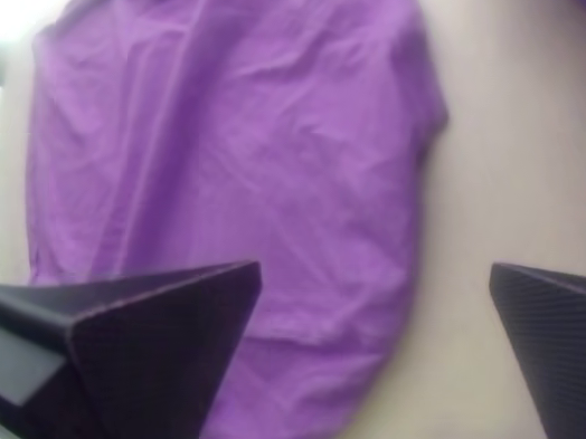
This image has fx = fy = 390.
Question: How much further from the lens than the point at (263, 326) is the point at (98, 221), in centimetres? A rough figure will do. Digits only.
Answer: 11

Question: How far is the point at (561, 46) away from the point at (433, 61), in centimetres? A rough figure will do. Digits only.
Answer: 7

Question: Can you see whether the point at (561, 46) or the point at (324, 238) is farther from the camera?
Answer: point at (324, 238)

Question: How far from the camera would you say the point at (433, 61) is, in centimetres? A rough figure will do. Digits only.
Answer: 18

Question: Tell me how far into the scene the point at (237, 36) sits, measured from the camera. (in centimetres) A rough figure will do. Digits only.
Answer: 25

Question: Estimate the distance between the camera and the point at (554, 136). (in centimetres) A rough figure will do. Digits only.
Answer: 15

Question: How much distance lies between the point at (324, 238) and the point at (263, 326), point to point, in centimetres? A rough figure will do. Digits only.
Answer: 7

